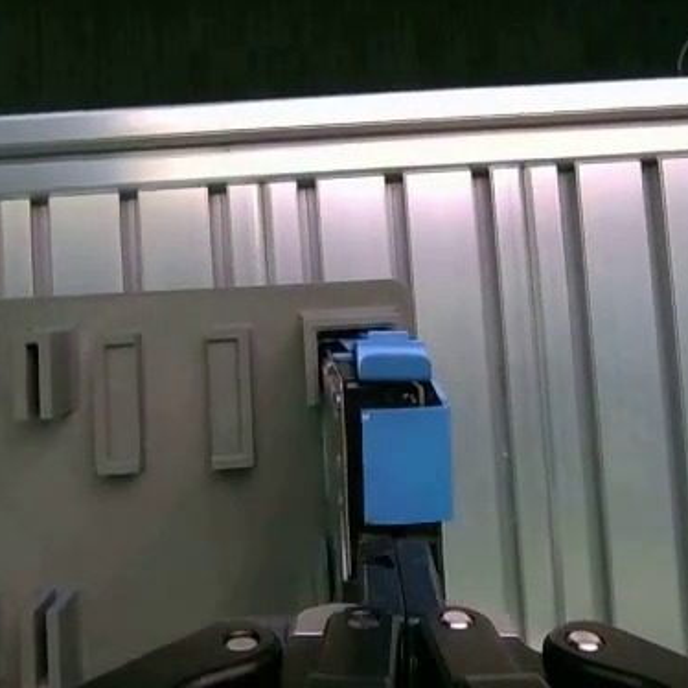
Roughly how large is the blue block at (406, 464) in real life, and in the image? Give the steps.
Physical span: about 2.5 cm
Endpoints: (404, 409), (410, 523)
Apparent span = sqrt((410 - 404)^2 + (523 - 409)^2) = 114 px
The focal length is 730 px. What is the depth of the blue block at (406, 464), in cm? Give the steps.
Depth = focal length * physical span / apparent span = 730 * 2.5 / 114 = 16.0 cm
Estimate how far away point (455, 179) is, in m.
0.332
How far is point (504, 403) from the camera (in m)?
0.330
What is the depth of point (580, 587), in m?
0.325
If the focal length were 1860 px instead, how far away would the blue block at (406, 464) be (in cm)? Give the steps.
Depth = focal length * physical span / apparent span = 1860 * 2.5 / 114 = 40.8 cm
